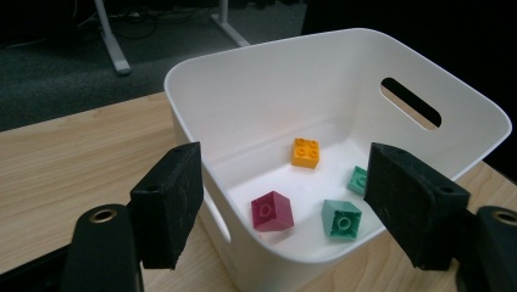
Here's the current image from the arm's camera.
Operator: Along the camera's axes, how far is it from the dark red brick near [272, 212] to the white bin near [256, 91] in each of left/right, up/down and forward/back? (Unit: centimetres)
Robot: left 1.6 centimetres; up 12.3 centimetres; forward 2.2 centimetres
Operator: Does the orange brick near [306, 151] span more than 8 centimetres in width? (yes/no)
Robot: no
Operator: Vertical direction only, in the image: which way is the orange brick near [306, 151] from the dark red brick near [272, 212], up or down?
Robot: up
